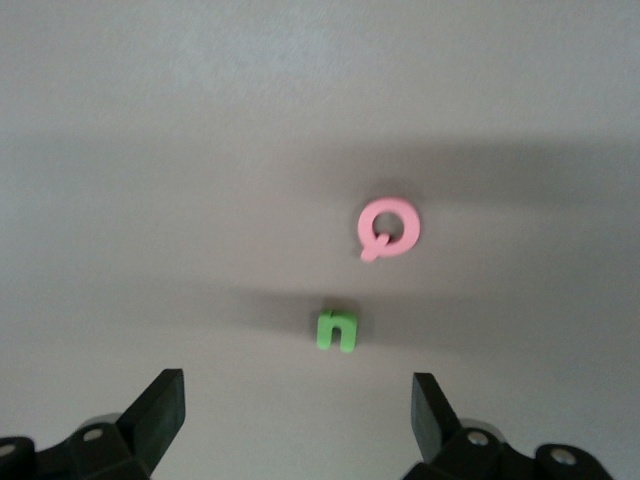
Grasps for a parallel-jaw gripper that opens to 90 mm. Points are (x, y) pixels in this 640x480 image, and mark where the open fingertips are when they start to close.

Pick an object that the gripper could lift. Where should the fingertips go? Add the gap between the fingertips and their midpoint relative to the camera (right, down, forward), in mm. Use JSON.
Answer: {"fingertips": [[340, 230], [439, 223]], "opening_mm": 54, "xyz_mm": [36, -9, 212]}

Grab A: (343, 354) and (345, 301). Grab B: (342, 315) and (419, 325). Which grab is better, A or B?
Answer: A

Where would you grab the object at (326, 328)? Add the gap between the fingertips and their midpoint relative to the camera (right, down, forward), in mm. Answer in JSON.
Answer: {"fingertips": [[301, 325], [375, 331]], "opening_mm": 46, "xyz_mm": [9, 52, 237]}

